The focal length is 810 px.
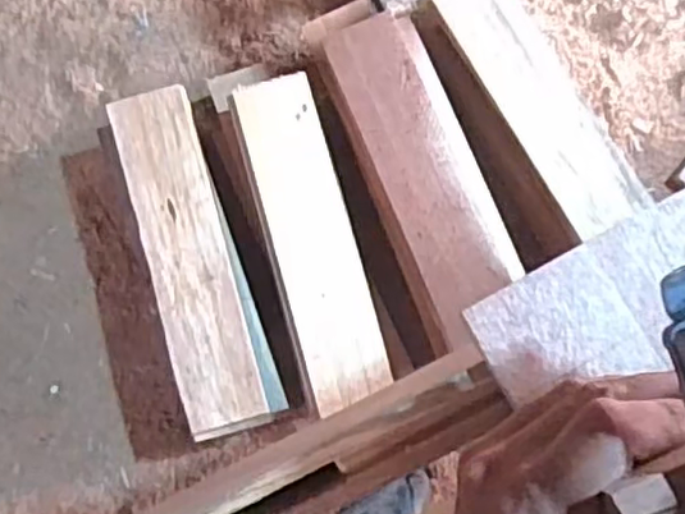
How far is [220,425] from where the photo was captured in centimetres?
108.2

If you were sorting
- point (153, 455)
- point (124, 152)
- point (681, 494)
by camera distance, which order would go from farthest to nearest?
point (153, 455) > point (124, 152) > point (681, 494)

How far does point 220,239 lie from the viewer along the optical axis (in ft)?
3.662

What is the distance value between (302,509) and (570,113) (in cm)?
86.0

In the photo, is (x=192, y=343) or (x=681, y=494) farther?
(x=192, y=343)

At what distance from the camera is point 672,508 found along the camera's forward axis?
0.258 m

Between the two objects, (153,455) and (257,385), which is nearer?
(257,385)

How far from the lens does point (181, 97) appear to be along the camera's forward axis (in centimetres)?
111.3

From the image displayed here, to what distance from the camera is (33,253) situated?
1270 millimetres

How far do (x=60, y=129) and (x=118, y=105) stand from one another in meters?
0.234

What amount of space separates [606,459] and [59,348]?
1140 millimetres

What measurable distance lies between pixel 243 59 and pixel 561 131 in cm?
50.8

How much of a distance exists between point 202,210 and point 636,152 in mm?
706

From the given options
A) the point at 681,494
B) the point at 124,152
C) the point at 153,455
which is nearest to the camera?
the point at 681,494

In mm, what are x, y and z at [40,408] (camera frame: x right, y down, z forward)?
(-476, 239, 1258)

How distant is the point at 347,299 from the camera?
110.6cm

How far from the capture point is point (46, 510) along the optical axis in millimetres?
1265

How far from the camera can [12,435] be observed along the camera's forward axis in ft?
4.119

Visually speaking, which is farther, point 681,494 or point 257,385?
point 257,385

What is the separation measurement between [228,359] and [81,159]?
44.3 centimetres

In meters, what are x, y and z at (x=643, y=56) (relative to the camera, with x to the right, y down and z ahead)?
(0.486, -0.324, 1.316)

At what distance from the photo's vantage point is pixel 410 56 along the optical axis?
3.723 ft

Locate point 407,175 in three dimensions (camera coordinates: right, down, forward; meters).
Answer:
(0.089, -0.112, 1.107)
